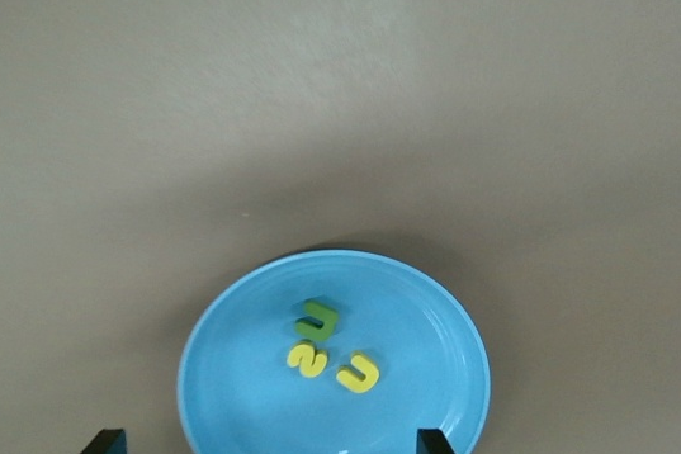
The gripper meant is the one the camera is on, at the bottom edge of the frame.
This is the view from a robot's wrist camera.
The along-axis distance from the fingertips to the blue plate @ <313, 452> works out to 6.5in.
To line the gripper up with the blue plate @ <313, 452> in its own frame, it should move 0.6in right and 3.5in down.
